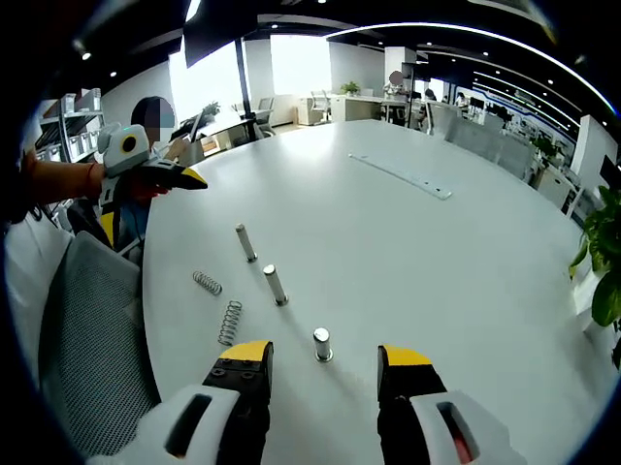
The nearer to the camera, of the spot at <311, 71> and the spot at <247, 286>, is the spot at <247, 286>.
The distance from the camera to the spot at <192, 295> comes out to 24 centimetres.
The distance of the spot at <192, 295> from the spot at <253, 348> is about 20 centimetres.
